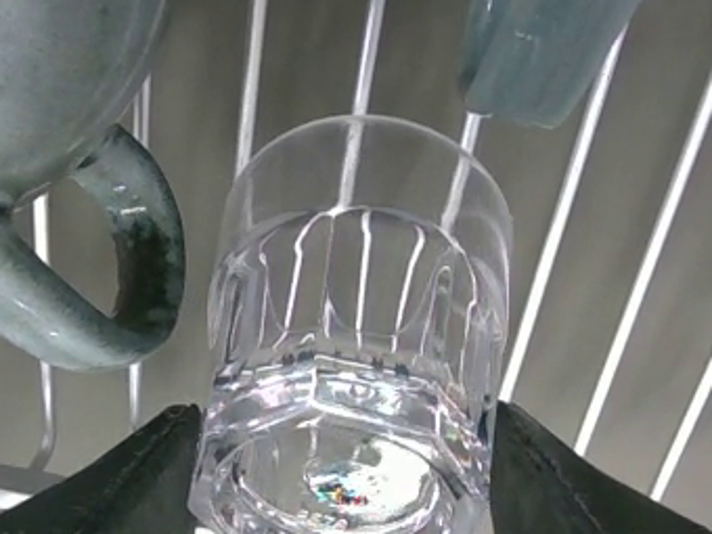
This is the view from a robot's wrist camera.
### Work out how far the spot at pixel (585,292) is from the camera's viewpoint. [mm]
Roughly 234 mm.

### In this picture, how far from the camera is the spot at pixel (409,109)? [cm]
Roughly 21.6 cm.

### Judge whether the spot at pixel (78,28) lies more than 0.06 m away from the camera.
Yep.

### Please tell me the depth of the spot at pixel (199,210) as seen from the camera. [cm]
Roughly 23.5 cm.

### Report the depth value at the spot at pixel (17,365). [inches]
Roughly 10.5 in.

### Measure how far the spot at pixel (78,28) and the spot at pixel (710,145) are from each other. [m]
Roughly 0.165 m.

